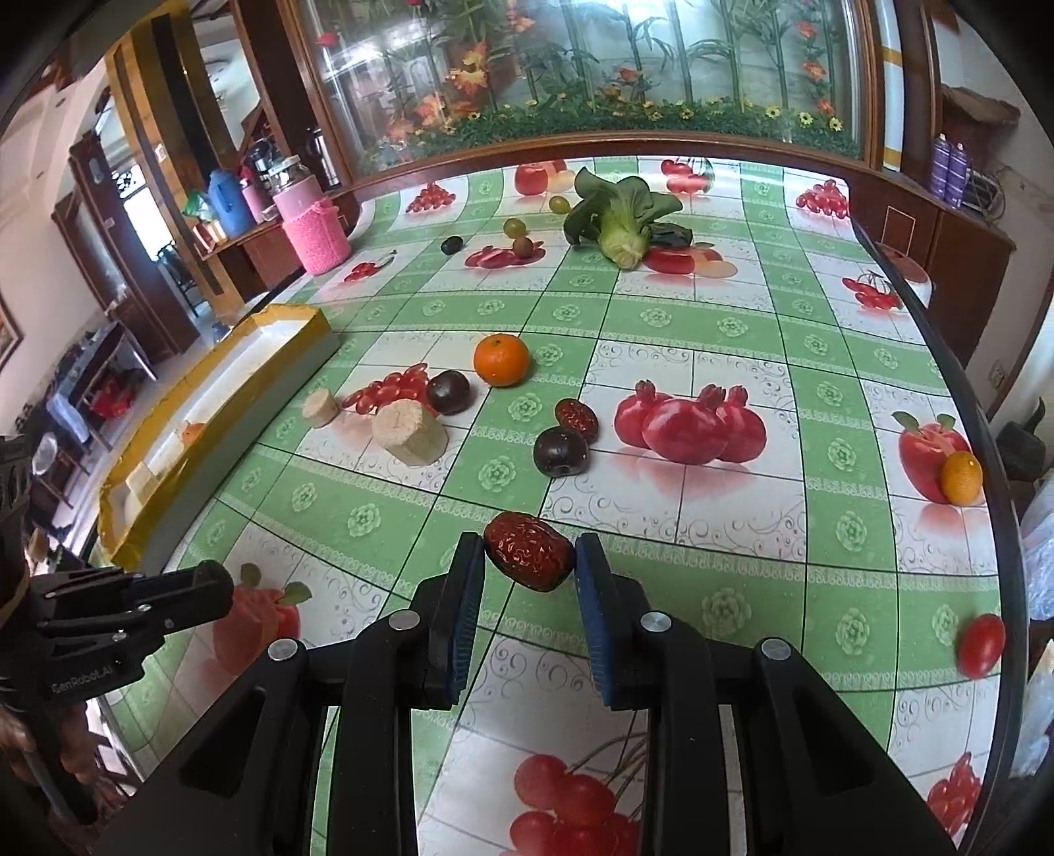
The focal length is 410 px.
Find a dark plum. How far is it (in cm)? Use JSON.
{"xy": [448, 392], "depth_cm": 24.2}
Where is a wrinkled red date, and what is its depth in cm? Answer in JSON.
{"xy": [527, 550], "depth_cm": 11.5}
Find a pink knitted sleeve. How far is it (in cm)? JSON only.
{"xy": [315, 234], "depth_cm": 45.7}
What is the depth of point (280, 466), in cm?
26.0
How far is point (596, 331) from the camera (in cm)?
27.9
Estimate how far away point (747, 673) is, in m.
0.06
